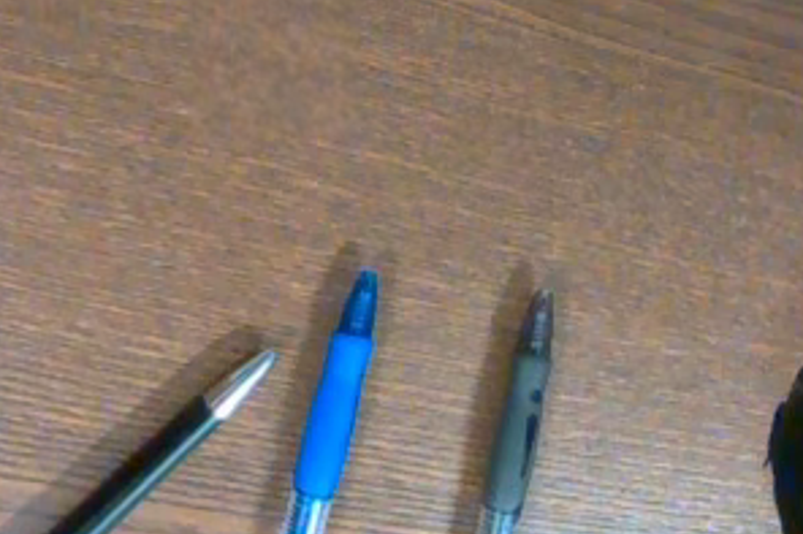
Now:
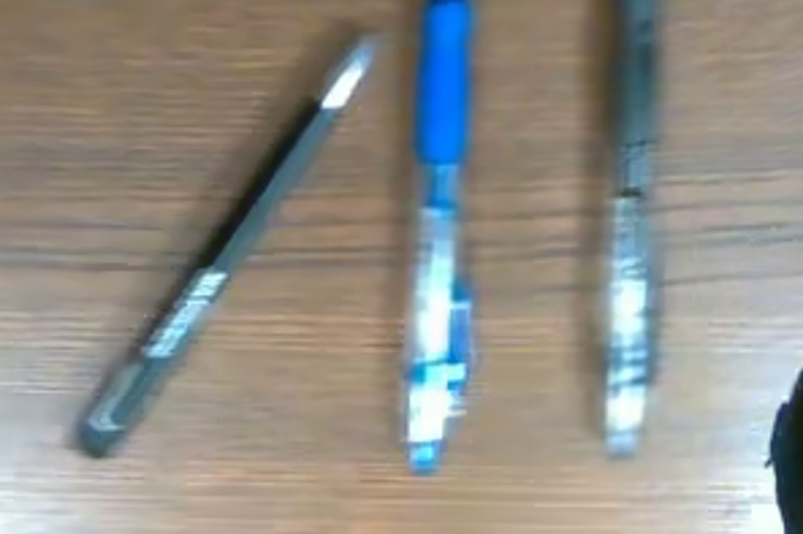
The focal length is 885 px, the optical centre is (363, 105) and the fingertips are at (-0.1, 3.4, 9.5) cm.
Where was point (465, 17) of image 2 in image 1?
[367, 349]
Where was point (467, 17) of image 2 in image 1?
[370, 350]
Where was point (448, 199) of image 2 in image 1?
out of view
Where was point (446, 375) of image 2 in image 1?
out of view
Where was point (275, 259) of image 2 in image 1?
out of view
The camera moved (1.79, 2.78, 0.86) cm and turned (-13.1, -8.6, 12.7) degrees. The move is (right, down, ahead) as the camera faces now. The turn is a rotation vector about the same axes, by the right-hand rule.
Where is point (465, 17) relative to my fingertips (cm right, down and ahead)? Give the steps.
Match in image 1: (367, 349)
Lens distortion: small
With the camera's turn undone = (367, 349) rotated by (13.1, 8.6, -12.7) degrees = (529, 123)
Disparity in y = 123 - 17 = 106 px
Pixels from centre = 123 - 105 = 18 px
Depth = (focal length * move down - pixels from centre * move ahead) / disparity = (885 * 2.78 - 18 * 0.86) / 106 = (2460.3 - 15.48) / 106 = 2444.82 / 106 = 23.1 cm
Right of the camera = (x - centre x) * depth / focal length = (465 - 363) * 23.1 / 885 = 2.7 cm
Down from the camera = (y - centre y) * depth / focal length = (17 - 105) * 23.1 / 885 = -2.3 cm
Offset = (right, down, depth) - fingertips = (2.7, -2.3, 23.1) - (-0.1, 3.4, 9.5) = (2.8, -5.7, 13.6) cm
Would the fingertips close on that exact spot? no
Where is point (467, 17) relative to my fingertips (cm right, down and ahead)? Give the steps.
Match in image 1: (370, 350)
Lens distortion: small
With the camera's turn undone = (370, 350) rotated by (13.1, 8.6, -12.7) degrees = (532, 123)
Disparity in y = 123 - 17 = 106 px
Pixels from centre = 123 - 105 = 18 px
Depth = (focal length * move down - pixels from centre * move ahead) / disparity = (885 * 2.78 - 18 * 0.86) / 106 = (2460.3 - 15.48) / 106 = 2444.82 / 106 = 23.1 cm
Right of the camera = (x - centre x) * depth / focal length = (467 - 363) * 23.1 / 885 = 2.7 cm
Down from the camera = (y - centre y) * depth / focal length = (17 - 105) * 23.1 / 885 = -2.3 cm
Offset = (right, down, depth) - fingertips = (2.7, -2.3, 23.1) - (-0.1, 3.4, 9.5) = (2.8, -5.7, 13.6) cm
Would the fingertips close on that exact spot? no
